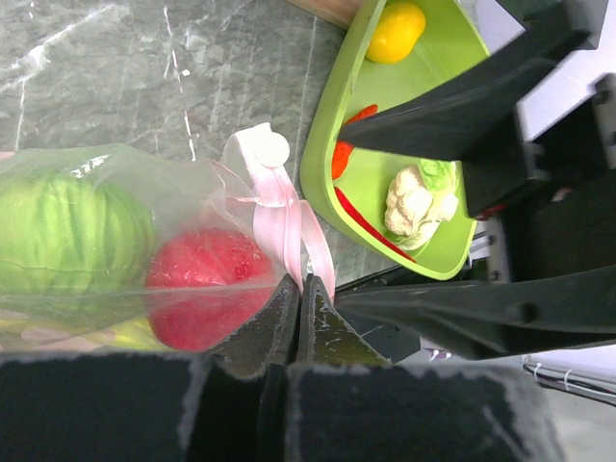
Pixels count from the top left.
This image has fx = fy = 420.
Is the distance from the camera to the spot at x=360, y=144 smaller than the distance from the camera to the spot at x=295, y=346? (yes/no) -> No
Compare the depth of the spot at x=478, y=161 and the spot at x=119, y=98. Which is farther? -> spot at x=119, y=98
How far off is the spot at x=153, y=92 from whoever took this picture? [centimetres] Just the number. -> 38.8
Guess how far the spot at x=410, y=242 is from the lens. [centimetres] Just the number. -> 52.9
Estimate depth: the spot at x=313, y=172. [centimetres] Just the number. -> 41.9
